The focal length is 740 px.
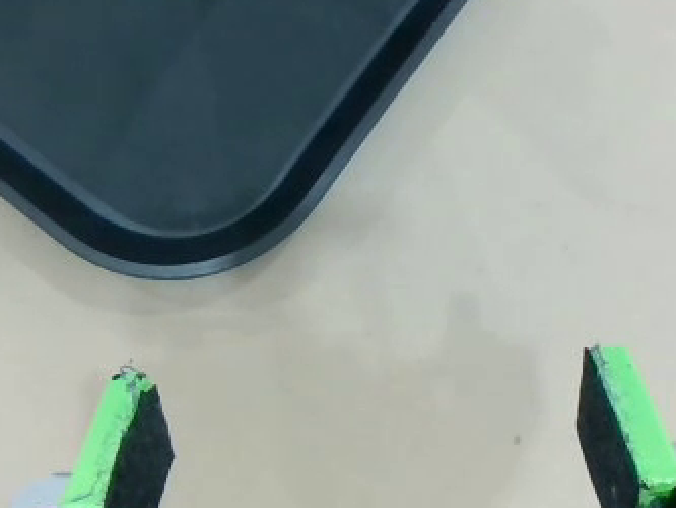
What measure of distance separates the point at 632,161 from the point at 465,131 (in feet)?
0.226

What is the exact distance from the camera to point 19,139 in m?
0.246

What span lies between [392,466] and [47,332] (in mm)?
132

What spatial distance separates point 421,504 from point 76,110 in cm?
18.8

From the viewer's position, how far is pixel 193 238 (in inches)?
9.91

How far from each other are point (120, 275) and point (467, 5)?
0.161 meters

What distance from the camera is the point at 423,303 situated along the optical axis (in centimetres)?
26.1

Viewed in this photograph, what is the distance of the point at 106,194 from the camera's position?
9.80 inches

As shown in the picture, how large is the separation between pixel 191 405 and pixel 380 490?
0.074 metres

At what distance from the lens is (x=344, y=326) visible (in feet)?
0.846

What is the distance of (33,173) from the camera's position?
0.246 metres

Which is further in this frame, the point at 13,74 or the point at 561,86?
the point at 561,86

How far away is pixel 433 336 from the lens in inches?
10.26

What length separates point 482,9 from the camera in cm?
26.5

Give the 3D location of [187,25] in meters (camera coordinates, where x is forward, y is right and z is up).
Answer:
(0.252, -0.055, 0.081)

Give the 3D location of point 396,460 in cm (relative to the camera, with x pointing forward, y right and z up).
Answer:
(25.9, 2.1, -7.5)

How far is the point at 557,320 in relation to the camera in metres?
0.265

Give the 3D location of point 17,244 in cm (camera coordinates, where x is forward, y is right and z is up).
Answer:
(24.7, -11.5, 0.2)

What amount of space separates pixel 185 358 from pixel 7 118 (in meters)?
0.107
